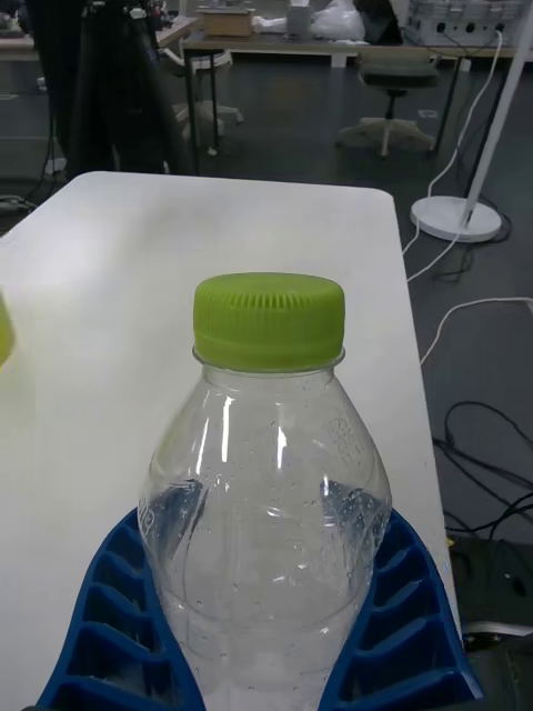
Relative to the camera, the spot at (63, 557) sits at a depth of 31.4 cm.
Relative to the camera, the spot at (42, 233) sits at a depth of 66.5 cm.
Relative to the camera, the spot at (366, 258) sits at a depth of 61.9 cm.
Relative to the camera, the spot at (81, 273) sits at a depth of 58.5 cm.
